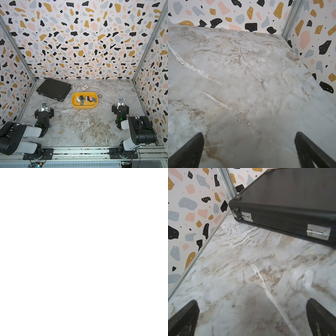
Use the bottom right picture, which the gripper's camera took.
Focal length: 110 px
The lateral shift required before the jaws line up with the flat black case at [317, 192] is 11.8 centimeters right.
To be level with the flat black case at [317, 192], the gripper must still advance 15.2 centimeters.
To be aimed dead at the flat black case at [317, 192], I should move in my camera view up.
